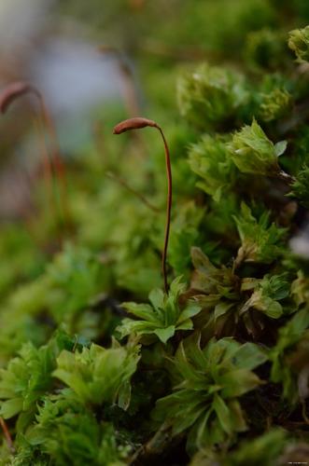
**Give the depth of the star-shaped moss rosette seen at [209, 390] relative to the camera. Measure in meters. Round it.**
It's roughly 0.08 meters from the lens.

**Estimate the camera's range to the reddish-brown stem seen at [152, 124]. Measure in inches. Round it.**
The camera is 3 inches from the reddish-brown stem seen at [152, 124].

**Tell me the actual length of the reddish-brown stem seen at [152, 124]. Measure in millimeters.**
That's around 21 millimeters.

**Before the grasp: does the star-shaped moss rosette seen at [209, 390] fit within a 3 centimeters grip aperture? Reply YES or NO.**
YES

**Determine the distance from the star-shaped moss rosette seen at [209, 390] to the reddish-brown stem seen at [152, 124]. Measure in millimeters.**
Just about 31 millimeters.

